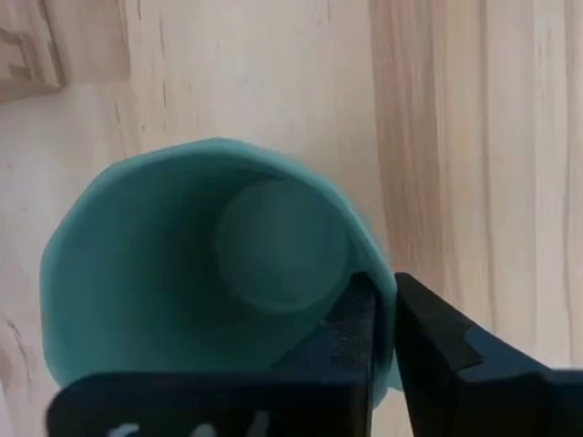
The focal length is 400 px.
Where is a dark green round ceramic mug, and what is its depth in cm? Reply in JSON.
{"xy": [210, 244], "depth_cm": 18.0}
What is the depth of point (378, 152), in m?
0.18
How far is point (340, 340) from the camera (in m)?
0.07
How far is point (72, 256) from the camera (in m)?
0.10
